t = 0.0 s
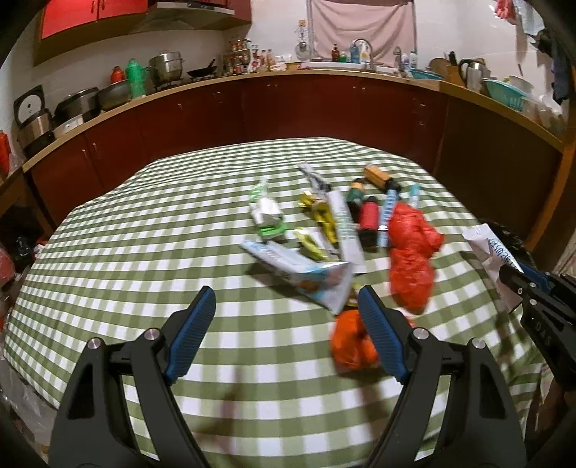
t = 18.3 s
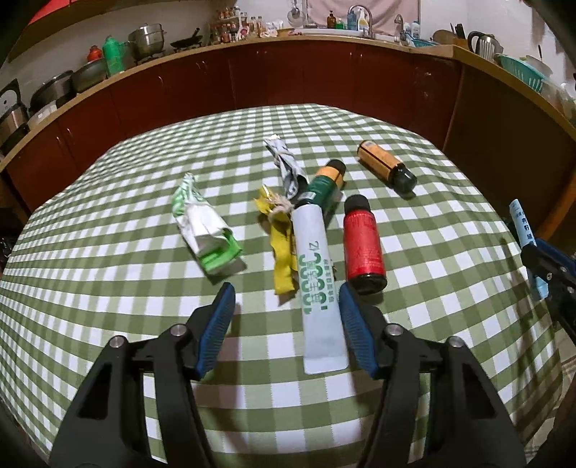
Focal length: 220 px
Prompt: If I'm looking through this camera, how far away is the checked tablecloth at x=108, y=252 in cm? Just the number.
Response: 16.1

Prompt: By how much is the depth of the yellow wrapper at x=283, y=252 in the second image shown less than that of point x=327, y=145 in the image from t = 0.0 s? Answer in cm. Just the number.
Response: 35.8

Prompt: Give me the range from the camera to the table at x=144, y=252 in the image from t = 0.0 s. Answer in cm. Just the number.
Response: 23.2

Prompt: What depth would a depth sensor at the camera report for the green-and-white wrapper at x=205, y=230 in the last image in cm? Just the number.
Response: 13.6

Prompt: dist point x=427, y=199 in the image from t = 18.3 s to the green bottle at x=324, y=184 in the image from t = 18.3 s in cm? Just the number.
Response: 10.5

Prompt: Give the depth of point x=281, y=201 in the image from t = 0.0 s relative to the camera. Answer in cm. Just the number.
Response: 29.2

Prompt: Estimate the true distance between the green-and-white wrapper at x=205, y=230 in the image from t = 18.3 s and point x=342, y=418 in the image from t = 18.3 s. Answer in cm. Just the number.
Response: 13.7

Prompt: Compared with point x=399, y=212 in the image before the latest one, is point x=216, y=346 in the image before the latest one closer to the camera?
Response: Yes

